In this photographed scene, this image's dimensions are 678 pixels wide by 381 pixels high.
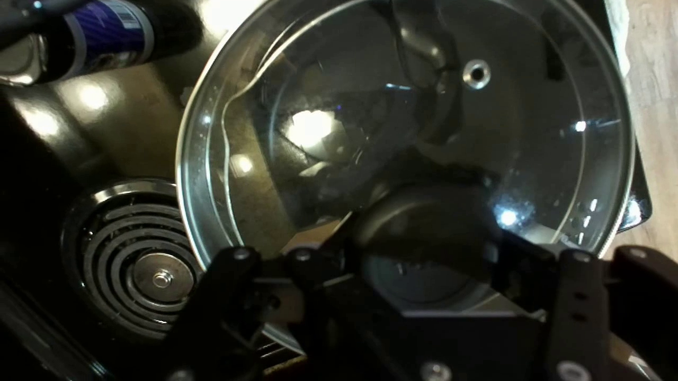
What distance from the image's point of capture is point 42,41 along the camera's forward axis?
7.14 inches

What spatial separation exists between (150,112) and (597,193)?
30.6 centimetres

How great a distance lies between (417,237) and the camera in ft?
0.495

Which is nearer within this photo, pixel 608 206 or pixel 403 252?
pixel 403 252

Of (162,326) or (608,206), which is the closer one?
(608,206)

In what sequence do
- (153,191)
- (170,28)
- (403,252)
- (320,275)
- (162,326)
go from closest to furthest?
(320,275)
(403,252)
(170,28)
(153,191)
(162,326)

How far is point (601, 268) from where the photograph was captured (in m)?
0.115

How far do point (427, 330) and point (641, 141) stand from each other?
1.532 meters

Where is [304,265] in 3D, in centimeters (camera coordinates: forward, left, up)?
(11.3, 1.1, -2.2)

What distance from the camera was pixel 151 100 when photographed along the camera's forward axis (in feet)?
0.982

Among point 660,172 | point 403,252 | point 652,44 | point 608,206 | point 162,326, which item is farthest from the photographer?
point 660,172

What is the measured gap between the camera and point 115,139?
1.027 ft

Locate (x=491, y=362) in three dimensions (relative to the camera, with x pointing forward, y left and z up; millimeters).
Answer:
(79, -30, -35)

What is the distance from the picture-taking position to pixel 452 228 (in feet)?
0.492

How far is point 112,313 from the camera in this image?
370mm

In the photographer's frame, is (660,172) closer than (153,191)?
No

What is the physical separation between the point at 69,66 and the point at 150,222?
15.9 cm

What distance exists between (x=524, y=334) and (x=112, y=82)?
0.320 m

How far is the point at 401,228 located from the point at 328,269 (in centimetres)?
5.3

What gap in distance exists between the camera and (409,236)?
15.1cm

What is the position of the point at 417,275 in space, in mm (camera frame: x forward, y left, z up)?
(157, -31, -34)

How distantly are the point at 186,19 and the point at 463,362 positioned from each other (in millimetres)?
285

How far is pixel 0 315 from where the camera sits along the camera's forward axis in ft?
1.196
